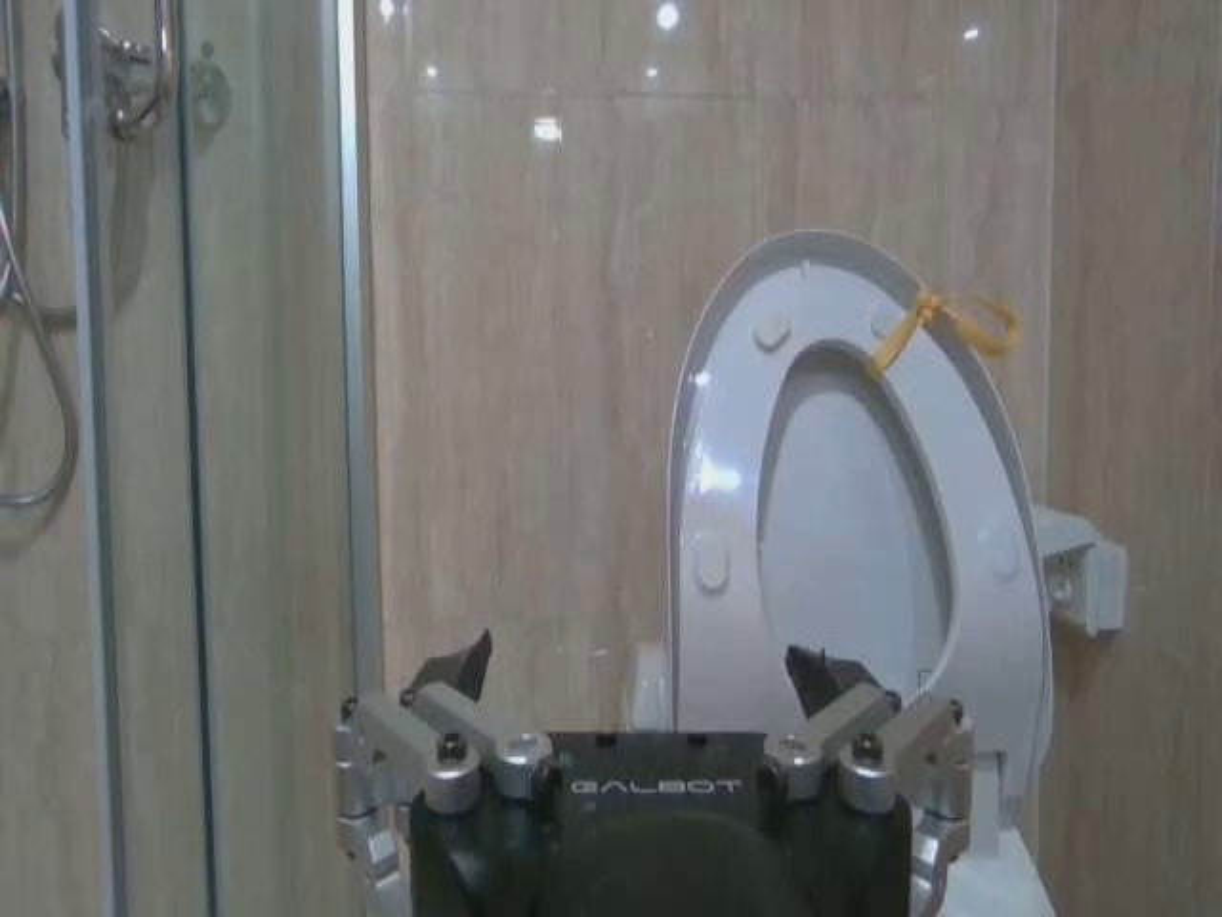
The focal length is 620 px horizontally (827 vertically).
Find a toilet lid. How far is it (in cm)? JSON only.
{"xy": [850, 507], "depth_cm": 69.0}
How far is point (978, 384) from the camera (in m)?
0.661
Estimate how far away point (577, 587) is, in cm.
96.4
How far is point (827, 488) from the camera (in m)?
0.690
